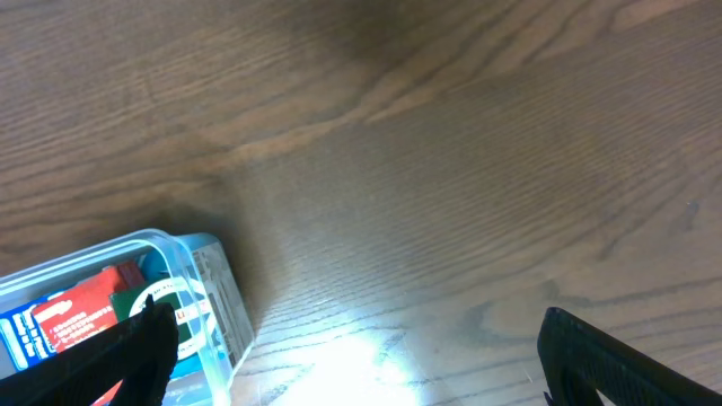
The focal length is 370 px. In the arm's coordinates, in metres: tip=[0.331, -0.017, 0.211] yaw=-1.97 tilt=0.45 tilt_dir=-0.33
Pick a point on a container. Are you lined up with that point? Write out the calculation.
Container: pixel (186, 257)
Going straight down, the gripper lands at: (367, 246)
Gap right in the image ≈ -0.123 m
Gap up in the image ≈ -0.003 m
Image right, in the arm's axes = (cos(yaw), sin(yaw)) = (cos(-1.97), sin(-1.97)) = (-0.389, -0.921)
Image up, in the arm's axes = (-sin(yaw), cos(yaw)) = (0.921, -0.389)
Move = gap right × image right + gap up × image up = -0.123 × (-0.389, -0.921) + (-0.003) × (0.921, -0.389) = (0.045, 0.114) m
Goal = tip + move = (0.331, -0.017) + (0.045, 0.114) = (0.376, 0.097) m
Length of the move = √(0.045² + 0.114²) = 0.123 m
Lined up (within 0.02 m)? 0.123 ≥ 0.02, so no
